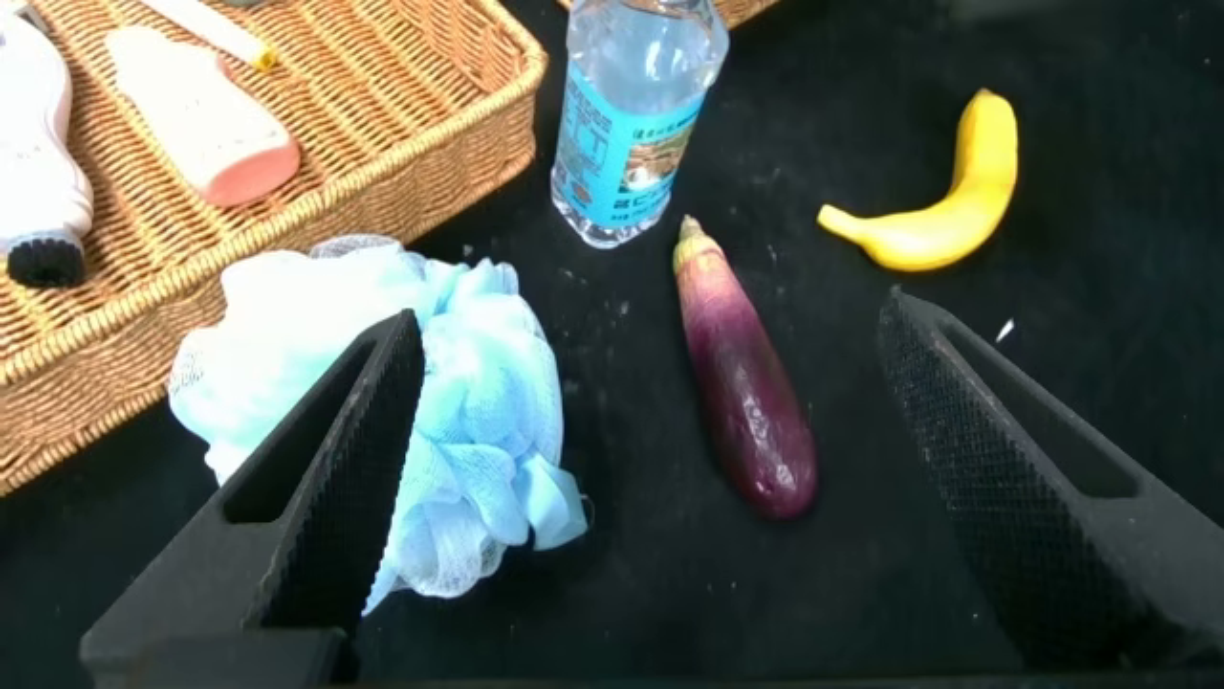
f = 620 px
**If you cropped rows off the bottom of the photo one at a time, which of the purple eggplant or the banana would disappear first?**
The purple eggplant.

**If the goal is to get the banana nearer the photo's vertical midline, should I tap its left or right side?**
Right.

